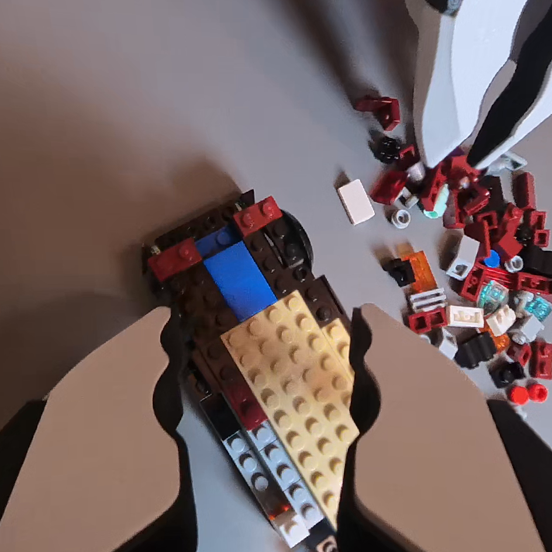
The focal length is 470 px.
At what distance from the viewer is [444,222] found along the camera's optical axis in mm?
210

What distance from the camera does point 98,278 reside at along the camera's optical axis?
0.168 metres

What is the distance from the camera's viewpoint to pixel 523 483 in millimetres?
71

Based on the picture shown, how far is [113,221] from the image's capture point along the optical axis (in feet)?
0.569

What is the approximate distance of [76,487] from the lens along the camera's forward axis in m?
0.069

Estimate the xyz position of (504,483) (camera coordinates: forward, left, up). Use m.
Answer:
(0.071, -0.036, -0.034)

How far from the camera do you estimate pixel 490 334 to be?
0.200 metres

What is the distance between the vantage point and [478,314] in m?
0.200

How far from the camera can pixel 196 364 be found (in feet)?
0.500

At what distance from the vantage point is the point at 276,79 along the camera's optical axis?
20.4 centimetres
